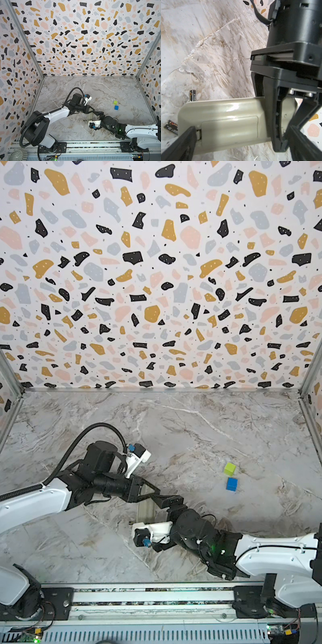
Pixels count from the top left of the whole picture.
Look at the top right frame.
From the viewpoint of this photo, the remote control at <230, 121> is 101 mm away.
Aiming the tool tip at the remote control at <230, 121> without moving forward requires 11 mm to the left and 2 mm up.
